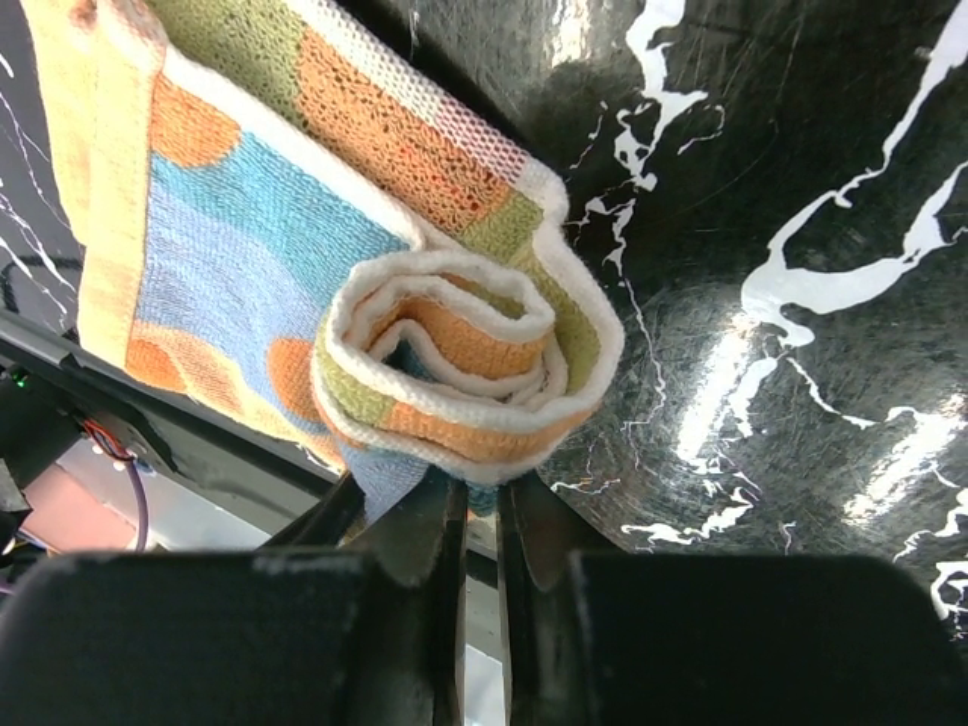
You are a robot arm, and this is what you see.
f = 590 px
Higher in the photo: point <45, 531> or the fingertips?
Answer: The fingertips are higher in the photo.
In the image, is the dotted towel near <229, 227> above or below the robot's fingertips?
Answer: In the image, the dotted towel near <229, 227> is above the robot's fingertips.
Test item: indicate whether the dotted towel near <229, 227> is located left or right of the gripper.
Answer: Left, no doubt.
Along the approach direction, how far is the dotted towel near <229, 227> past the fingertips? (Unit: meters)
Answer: 0.034 meters along the approach axis.
